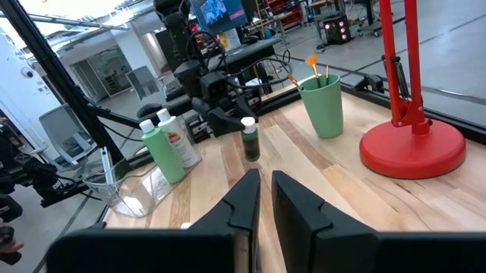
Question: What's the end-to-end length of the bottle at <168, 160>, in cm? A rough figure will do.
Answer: 17

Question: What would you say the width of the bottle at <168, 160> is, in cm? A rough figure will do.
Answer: 5

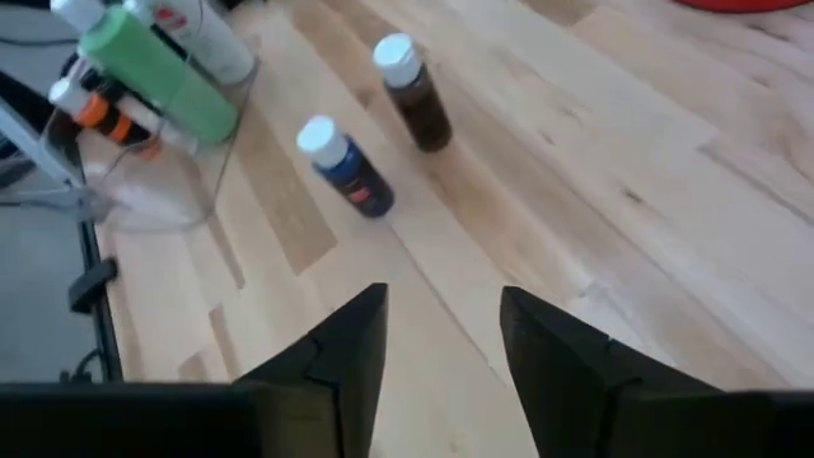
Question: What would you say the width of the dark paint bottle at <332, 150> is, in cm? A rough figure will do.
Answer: 3

